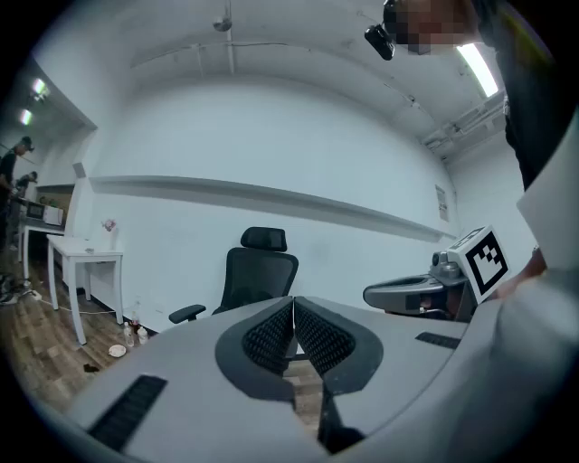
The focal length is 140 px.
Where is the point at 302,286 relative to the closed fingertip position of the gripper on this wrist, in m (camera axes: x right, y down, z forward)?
(0.092, 0.395, 0.944)

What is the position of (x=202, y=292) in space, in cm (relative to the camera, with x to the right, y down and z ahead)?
(-68.2, 48.0, 89.8)

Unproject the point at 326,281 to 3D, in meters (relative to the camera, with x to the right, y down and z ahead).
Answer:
(0.303, 0.432, 1.095)

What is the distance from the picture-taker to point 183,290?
86.7 cm

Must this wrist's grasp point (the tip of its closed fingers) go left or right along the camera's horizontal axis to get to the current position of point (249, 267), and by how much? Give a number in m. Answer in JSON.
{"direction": "left", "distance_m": 0.294}

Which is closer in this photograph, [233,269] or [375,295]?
[375,295]

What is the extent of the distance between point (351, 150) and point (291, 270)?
1.227 meters

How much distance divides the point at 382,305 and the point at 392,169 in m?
1.688

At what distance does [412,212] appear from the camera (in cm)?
121.8

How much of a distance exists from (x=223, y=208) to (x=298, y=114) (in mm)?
1143

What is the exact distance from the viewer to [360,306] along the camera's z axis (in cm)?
112.8

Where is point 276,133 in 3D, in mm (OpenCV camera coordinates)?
(-119, -837, 1021)

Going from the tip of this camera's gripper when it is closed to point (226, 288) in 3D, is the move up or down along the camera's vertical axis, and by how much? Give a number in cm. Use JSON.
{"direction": "down", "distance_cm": 34.1}

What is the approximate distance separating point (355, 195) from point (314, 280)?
2.602ft

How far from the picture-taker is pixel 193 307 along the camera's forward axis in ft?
2.019

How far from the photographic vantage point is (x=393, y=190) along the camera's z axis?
3.914ft

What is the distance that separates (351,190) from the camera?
107.6 cm

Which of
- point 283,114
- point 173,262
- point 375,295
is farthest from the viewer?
point 283,114

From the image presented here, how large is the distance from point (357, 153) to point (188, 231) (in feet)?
5.492

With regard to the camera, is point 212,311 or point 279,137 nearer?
point 212,311

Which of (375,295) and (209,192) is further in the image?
(209,192)

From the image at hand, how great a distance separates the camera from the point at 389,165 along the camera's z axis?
1.237 meters

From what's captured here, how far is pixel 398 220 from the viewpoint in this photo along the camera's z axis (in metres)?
1.229

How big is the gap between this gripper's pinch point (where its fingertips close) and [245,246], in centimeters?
92.8

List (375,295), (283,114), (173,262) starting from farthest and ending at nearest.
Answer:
1. (283,114)
2. (173,262)
3. (375,295)

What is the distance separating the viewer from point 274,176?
964mm

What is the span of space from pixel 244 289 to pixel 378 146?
193.8 cm
